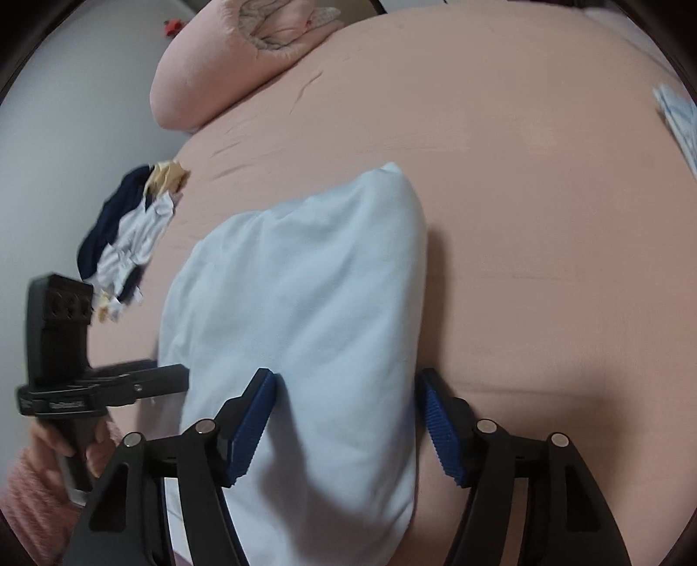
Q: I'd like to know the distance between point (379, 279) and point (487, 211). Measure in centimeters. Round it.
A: Approximately 8 centimeters
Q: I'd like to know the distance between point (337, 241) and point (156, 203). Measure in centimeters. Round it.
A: Approximately 45 centimeters
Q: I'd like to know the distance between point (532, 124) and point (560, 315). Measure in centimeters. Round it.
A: Approximately 16 centimeters
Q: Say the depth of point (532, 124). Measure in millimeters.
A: Approximately 139 millimeters
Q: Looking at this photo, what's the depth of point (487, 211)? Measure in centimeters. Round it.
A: Approximately 13 centimeters
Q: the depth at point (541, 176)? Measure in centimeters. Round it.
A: Approximately 12 centimeters
